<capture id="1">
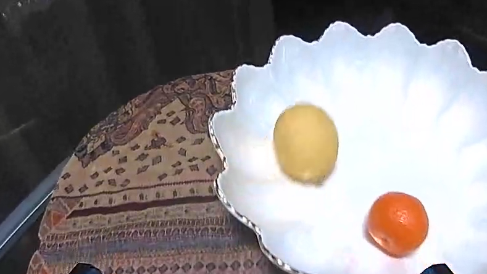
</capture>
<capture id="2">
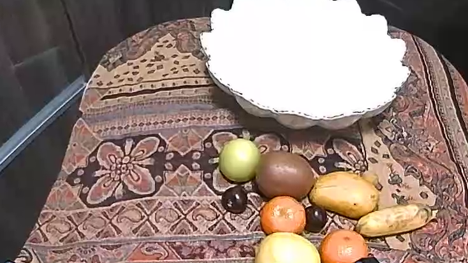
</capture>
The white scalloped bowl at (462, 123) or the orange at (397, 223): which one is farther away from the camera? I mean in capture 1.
the white scalloped bowl
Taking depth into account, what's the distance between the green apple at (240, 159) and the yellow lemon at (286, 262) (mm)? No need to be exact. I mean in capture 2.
130 millimeters
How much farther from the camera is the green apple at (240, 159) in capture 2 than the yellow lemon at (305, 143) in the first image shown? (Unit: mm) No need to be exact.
130 millimeters
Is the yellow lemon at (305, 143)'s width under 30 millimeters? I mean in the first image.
no
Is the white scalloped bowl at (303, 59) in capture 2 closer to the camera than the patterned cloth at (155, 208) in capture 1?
no
